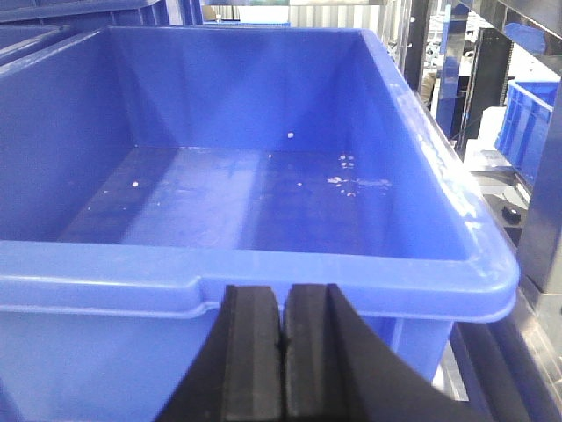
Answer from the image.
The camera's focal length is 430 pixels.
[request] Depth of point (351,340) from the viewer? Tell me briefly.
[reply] Maybe 9cm.
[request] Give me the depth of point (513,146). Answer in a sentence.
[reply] It's about 99cm away.
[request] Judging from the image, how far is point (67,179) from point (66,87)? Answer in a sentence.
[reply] That's roughly 10cm.
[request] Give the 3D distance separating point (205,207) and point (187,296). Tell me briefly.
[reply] Roughly 35cm.
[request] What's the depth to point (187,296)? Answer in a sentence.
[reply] It's roughly 16cm from the lens.
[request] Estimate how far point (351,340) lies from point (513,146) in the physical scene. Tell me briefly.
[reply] Approximately 104cm.
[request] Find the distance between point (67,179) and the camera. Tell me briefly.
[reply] Depth: 46cm.
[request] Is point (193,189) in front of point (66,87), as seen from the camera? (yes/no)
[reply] No
